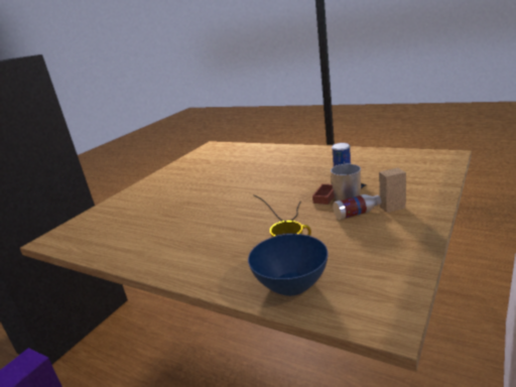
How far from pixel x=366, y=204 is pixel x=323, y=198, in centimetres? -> 16.3 cm
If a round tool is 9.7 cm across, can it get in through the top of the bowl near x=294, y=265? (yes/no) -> yes
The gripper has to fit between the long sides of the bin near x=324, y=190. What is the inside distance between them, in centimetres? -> 4.5 cm
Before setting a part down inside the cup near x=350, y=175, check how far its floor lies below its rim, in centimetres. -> 11.7 cm
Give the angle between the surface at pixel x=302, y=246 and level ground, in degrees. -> 66°
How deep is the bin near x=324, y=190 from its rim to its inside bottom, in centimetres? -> 2.4 cm
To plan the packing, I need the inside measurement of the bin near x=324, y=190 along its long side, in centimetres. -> 9.0 cm
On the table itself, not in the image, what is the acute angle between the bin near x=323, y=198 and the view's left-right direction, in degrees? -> 63°
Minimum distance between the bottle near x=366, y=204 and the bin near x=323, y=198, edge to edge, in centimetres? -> 7.5 cm
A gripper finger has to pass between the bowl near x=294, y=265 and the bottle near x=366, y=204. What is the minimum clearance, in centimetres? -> 22.8 cm
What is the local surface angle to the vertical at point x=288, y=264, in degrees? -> 42°
